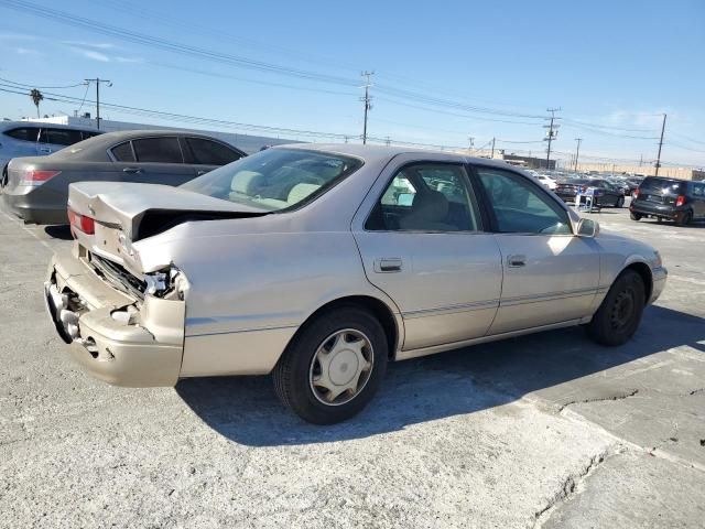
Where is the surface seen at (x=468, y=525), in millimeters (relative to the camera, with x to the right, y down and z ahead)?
(487, 1091, 2404)

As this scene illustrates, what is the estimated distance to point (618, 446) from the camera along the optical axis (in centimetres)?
319

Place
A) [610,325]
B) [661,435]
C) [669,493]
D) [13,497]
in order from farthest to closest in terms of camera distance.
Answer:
[610,325] → [661,435] → [669,493] → [13,497]

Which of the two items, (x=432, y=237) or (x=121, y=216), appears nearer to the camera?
(x=121, y=216)

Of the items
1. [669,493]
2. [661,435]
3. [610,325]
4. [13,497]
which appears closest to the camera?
[13,497]

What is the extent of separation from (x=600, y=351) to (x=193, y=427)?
3449 millimetres

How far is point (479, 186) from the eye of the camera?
3.83 m

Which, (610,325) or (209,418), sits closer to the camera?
(209,418)

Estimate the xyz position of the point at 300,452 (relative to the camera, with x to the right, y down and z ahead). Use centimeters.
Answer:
(-26, 93, 286)

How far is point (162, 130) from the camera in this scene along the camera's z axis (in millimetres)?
8039

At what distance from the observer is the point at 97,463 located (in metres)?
2.62

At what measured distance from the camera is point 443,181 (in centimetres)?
371

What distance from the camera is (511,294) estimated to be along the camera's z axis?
12.5 ft

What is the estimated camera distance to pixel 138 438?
286cm

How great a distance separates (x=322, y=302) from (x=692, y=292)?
265 inches

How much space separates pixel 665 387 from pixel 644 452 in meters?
1.23

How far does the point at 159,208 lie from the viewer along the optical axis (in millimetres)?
2660

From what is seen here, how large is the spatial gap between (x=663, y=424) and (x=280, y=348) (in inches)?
96.5

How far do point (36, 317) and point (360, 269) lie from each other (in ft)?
9.69

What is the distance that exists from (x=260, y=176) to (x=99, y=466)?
1843 millimetres

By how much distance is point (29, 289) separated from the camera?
5.28 metres

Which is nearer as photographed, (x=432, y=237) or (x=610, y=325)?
(x=432, y=237)

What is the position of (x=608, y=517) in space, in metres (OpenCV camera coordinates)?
(1.14, 1.12, 2.55)
